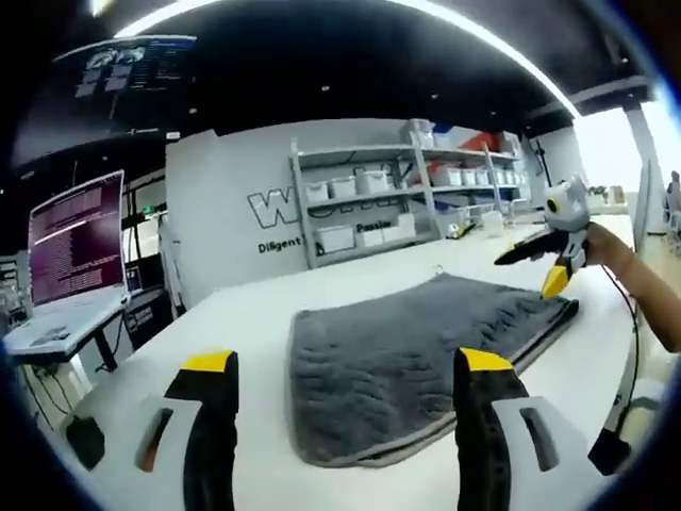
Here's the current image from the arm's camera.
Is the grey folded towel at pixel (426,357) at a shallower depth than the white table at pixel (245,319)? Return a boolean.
True

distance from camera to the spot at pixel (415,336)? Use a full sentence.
In camera coordinates, the spot at pixel (415,336) has a depth of 27.4 centimeters.

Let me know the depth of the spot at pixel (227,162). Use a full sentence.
The distance from the camera to the spot at pixel (227,162) comes out to 246.0 centimeters.

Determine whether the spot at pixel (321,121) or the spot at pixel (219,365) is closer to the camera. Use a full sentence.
Of the spot at pixel (321,121) and the spot at pixel (219,365), the camera is closer to the spot at pixel (219,365).

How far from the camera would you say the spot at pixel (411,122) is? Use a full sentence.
The scene depth at the spot at pixel (411,122) is 261.4 centimeters.

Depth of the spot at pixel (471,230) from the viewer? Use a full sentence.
From where the picture was taken, the spot at pixel (471,230) is about 139.2 centimeters away.

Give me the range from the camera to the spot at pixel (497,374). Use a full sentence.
Looking through the camera, the spot at pixel (497,374) is about 7.3 centimeters away.

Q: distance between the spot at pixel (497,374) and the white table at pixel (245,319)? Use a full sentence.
Between the spot at pixel (497,374) and the white table at pixel (245,319), the distance is 54.0 centimeters.

